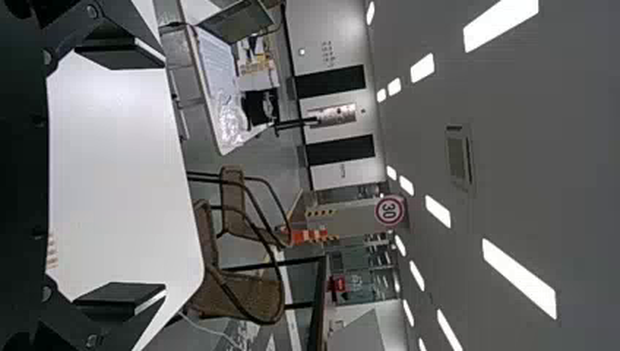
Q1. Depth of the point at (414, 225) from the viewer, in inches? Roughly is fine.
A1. 301in

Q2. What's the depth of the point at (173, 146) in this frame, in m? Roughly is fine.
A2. 0.62m

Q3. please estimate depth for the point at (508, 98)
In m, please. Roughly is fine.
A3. 2.88m

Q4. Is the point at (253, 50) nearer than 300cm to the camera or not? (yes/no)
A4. yes

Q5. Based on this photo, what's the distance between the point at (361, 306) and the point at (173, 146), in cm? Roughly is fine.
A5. 1192cm

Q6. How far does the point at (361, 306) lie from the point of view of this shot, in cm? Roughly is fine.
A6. 1135cm

